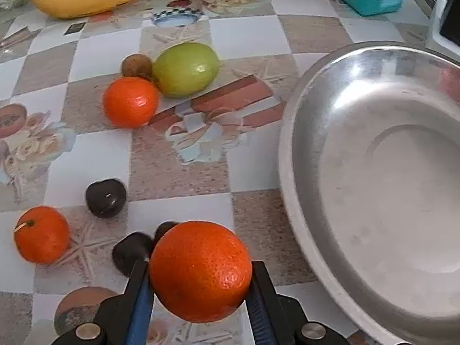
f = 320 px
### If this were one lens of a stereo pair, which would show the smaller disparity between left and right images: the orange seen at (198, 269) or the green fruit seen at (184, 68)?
the green fruit

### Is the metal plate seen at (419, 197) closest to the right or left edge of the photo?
right

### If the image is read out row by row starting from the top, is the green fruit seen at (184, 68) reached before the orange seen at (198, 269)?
yes

